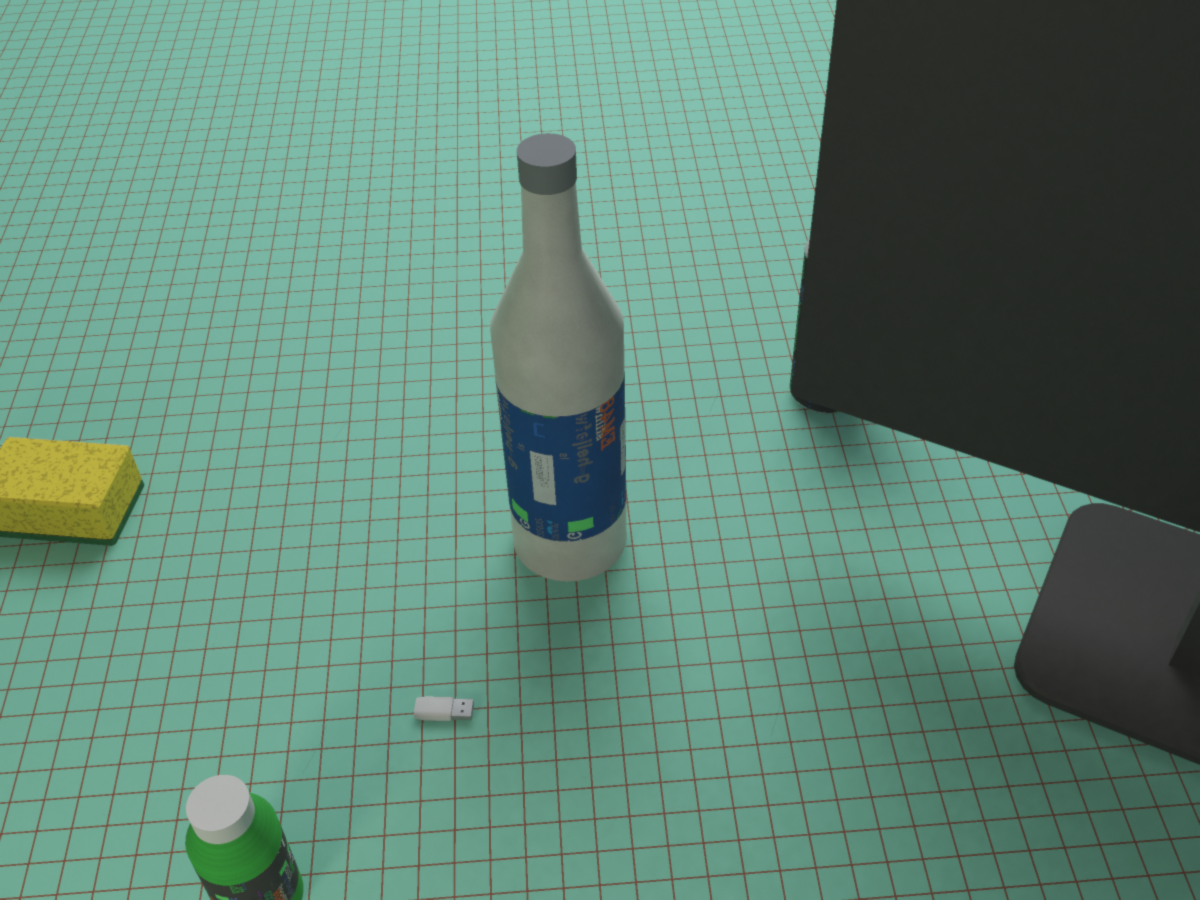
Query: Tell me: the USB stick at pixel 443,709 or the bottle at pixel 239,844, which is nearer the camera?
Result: Comparing how far the USB stick at pixel 443,709 and the bottle at pixel 239,844 are from the camera, the nearer is the bottle.
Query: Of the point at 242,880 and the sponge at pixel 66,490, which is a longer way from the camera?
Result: As for the point at 242,880 and the sponge at pixel 66,490, the farther away is the sponge at pixel 66,490.
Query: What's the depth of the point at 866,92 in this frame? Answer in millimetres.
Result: From where the picture was taken, the point at 866,92 is about 658 millimetres away.
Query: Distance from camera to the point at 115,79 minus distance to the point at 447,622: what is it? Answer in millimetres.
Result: Behind the point at 447,622, at a greater camera distance, sits the point at 115,79, by 476 millimetres.
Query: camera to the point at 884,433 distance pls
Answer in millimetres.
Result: The depth of the point at 884,433 is 934 millimetres.
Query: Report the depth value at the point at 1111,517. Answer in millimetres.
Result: Relative to the camera, the point at 1111,517 sits at a depth of 862 millimetres.
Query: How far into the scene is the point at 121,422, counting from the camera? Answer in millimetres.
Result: The point at 121,422 appears at a camera distance of 961 millimetres.
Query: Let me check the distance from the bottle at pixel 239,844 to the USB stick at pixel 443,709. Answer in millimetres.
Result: The actual distance between the bottle at pixel 239,844 and the USB stick at pixel 443,709 is close to 166 millimetres.
